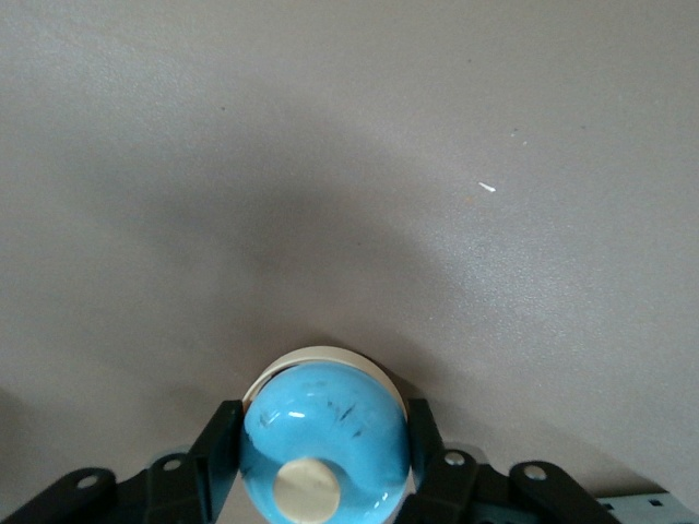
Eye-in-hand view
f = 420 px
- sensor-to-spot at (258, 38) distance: 15.6 cm
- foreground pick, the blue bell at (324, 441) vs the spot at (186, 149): the blue bell at (324, 441)
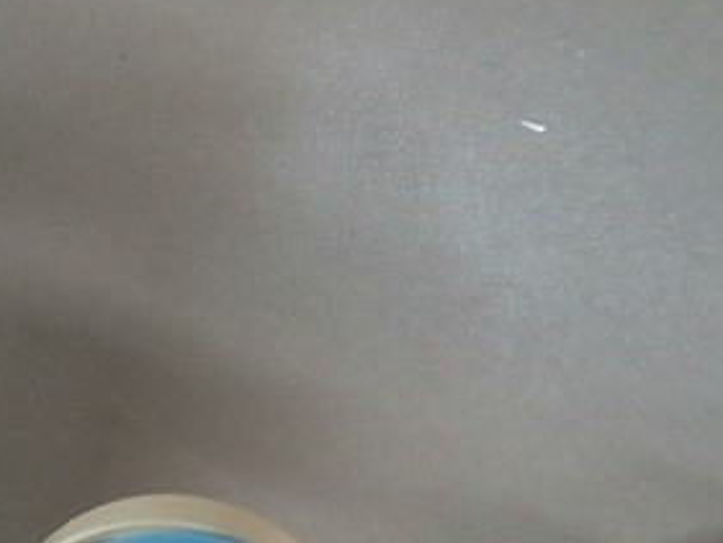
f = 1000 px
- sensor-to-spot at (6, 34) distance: 24.1 cm
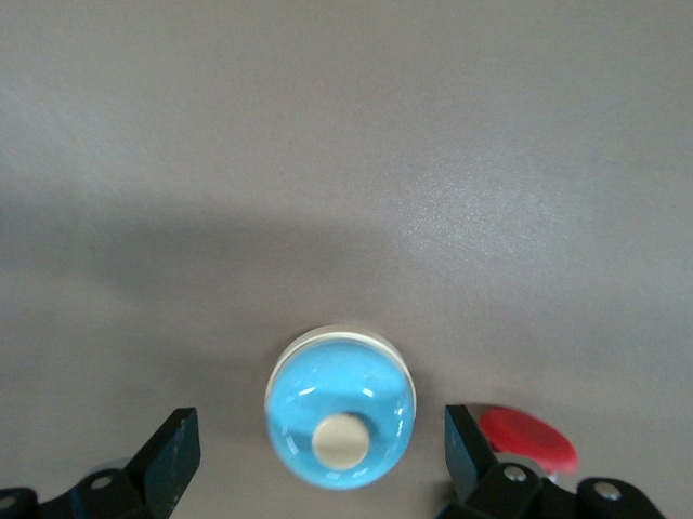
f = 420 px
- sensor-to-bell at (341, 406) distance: 14.6 cm
